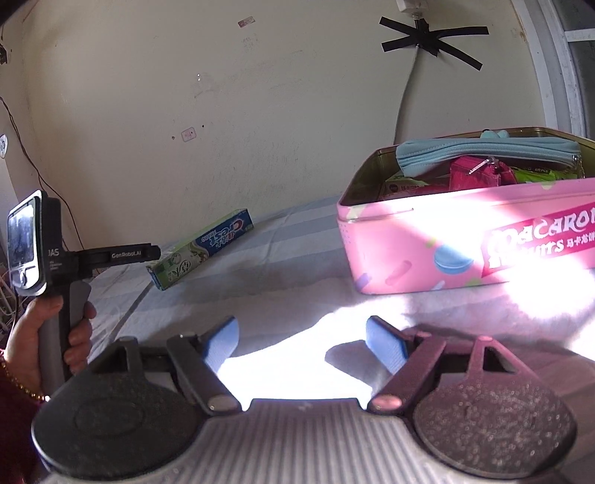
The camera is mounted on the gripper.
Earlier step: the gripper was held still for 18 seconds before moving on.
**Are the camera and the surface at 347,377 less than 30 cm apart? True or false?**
True

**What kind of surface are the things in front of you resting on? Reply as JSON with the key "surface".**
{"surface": "pale cloth-covered surface"}

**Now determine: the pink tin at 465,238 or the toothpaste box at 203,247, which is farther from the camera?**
The toothpaste box

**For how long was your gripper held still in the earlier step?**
It was held still for 18 seconds.

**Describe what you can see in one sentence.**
A pink tin holding a light blue zipped pouch and other items sits on a pale cloth-covered surface near a small green and blue box, while a hand at the left holds a gripper-like device with a screen.

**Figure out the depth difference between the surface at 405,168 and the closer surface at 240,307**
5.1 cm

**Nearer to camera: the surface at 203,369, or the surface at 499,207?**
The surface at 203,369

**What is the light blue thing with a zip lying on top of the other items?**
A zipped pouch

